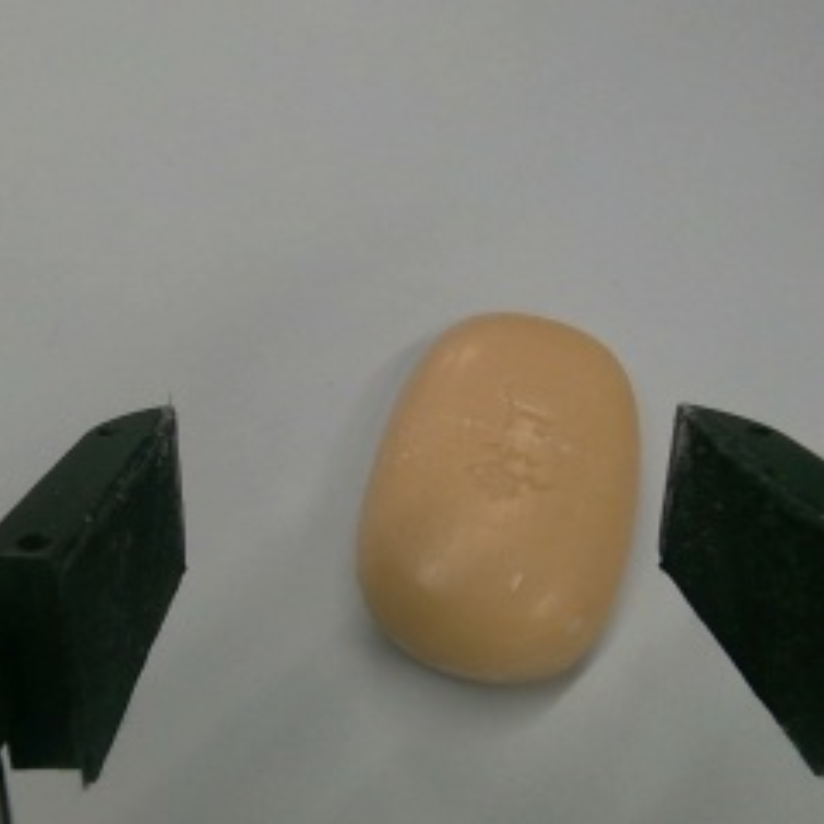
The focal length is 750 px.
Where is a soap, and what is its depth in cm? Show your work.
Position in the image: (496, 530)
Endpoints: (375, 461), (629, 533)
Apparent size = sqrt((629 - 375)^2 + (533 - 461)^2) = 264 px
True size ≈ 5.6 cm
Depth = focal length * true size / apparent size = 750 * 5.6 / 264 = 15.9 cm
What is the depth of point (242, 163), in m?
0.256
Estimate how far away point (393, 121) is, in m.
0.268
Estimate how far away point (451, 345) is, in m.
0.180
